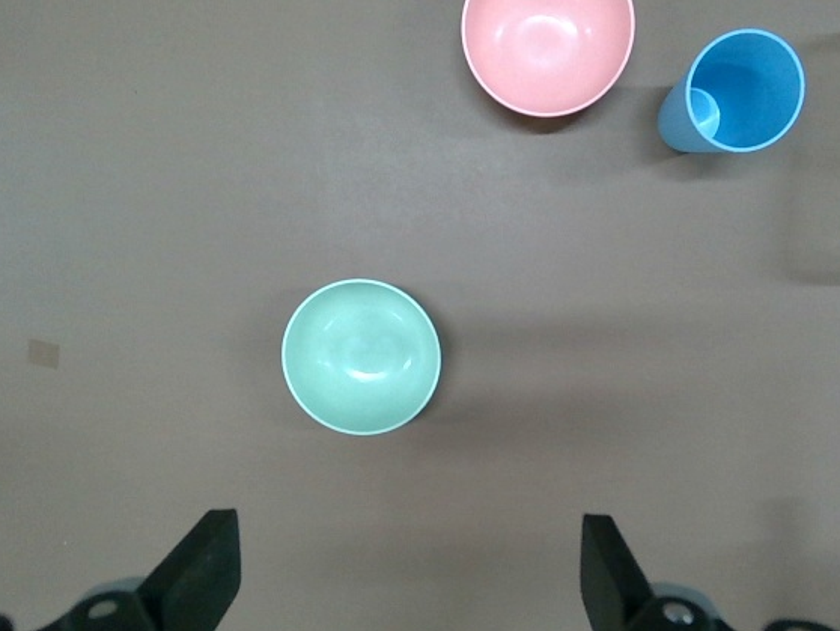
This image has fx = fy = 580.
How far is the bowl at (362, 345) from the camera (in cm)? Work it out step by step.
Real size ≈ 13.6 cm
Edge pixels: (282, 356), (440, 356)
Size in pixels = 440 − 282 = 158 px
Distance = focal length × real size / size in pixels = 580 × 13.6 / 158 = 49.9 cm
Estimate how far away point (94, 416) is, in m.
0.560
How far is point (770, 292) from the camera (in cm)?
52.9
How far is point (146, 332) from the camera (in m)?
0.547
